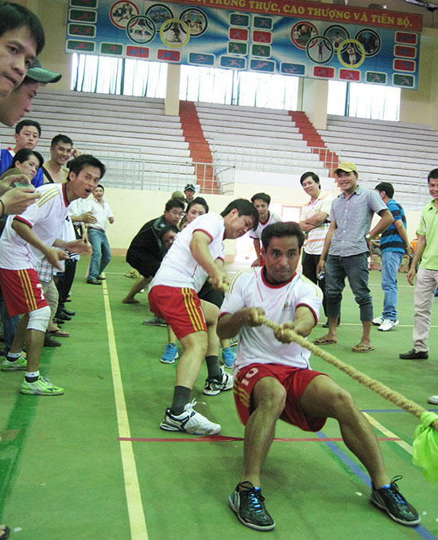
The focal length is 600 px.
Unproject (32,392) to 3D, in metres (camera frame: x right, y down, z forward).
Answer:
(-1.39, 0.92, 4.51)

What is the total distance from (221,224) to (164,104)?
20.7 metres

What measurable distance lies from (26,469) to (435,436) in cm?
213

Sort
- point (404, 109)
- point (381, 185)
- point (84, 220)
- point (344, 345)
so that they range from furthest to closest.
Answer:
point (404, 109) → point (381, 185) → point (344, 345) → point (84, 220)

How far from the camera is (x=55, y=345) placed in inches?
239

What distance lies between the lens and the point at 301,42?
2026 cm

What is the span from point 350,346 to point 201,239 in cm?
321

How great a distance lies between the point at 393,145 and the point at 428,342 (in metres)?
18.3

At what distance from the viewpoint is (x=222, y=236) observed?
447 cm

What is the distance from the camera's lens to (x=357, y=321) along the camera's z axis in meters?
8.59

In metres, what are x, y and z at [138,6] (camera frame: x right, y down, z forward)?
(-2.55, -8.37, 19.29)

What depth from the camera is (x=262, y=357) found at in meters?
3.35

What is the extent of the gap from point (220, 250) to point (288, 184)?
13099 mm

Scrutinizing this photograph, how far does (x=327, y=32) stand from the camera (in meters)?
20.4

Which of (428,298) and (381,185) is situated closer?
(428,298)

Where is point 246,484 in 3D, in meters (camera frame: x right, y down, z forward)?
(0.14, 1.04, 2.92)

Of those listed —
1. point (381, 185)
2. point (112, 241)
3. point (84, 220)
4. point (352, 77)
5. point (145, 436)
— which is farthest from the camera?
point (352, 77)

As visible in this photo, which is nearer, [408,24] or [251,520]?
[251,520]

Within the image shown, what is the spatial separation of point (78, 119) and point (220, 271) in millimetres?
18860

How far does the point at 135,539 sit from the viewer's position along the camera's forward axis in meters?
2.61

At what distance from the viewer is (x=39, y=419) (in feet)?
13.2

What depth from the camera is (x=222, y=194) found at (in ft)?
56.7

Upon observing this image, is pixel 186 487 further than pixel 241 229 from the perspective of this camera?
No
